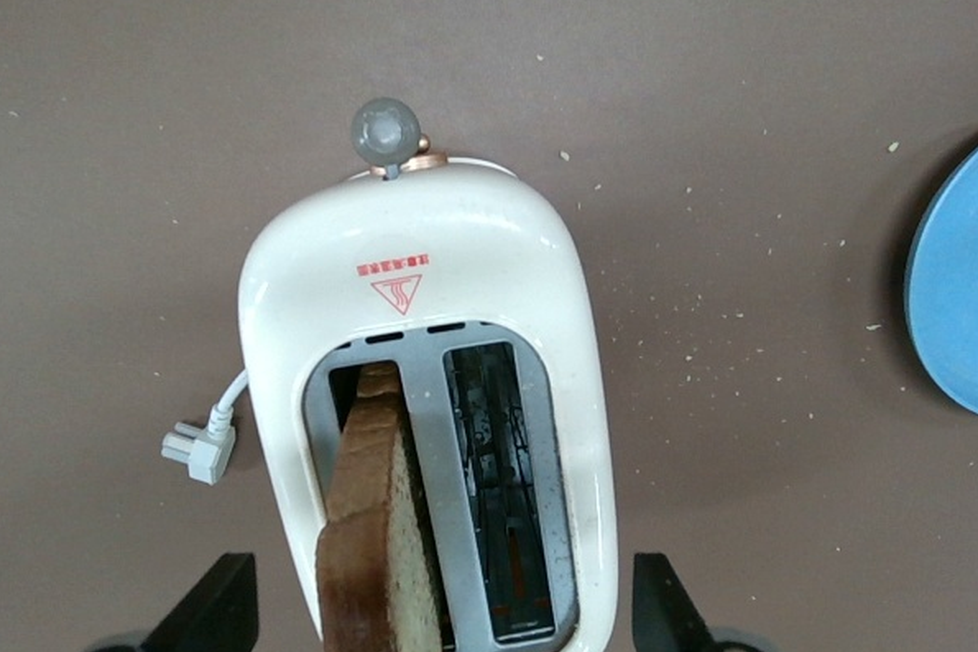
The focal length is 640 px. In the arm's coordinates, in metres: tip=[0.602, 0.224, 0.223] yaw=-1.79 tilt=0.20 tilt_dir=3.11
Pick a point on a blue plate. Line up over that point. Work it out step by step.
Blue plate: at (959, 260)
Where the gripper would land: (451, 438)
Gap right in the image ≈ 0.309 m
Gap up in the image ≈ 0.032 m
Image right, in the arm's axes = (cos(yaw), sin(yaw)) = (cos(-1.79), sin(-1.79)) = (-0.217, -0.976)
Image up, in the arm's axes = (-sin(yaw), cos(yaw)) = (0.976, -0.217)
Move = gap right × image right + gap up × image up = 0.309 × (-0.217, -0.976) + 0.032 × (0.976, -0.217) = (-0.036, -0.309) m
New position = tip + move = (0.602, 0.224) + (-0.036, -0.309) = (0.566, -0.085) m
Length of the move = √((-0.036)² + (-0.309)²) = 0.311 m
Lined up before the move (within 0.02 m)? 0.311 ≥ 0.02, so no
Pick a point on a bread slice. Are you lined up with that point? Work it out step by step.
Bread slice: at (377, 590)
Where the gripper would land: (451, 438)
Gap right in the image ≈ -0.020 m
Gap up in the image ≈ -0.012 m
Image right, in the arm's axes = (cos(yaw), sin(yaw)) = (cos(-1.79), sin(-1.79)) = (-0.217, -0.976)
Image up, in the arm's axes = (-sin(yaw), cos(yaw)) = (0.976, -0.217)
Move = gap right × image right + gap up × image up = -0.020 × (-0.217, -0.976) + (-0.012) × (0.976, -0.217) = (-0.007, 0.022) m
New position = tip + move = (0.602, 0.224) + (-0.007, 0.022) = (0.595, 0.246) m
Length of the move = √((-0.007)² + 0.022²) = 0.023 m
Lined up (within 0.02 m)? 0.023 ≥ 0.02, so no
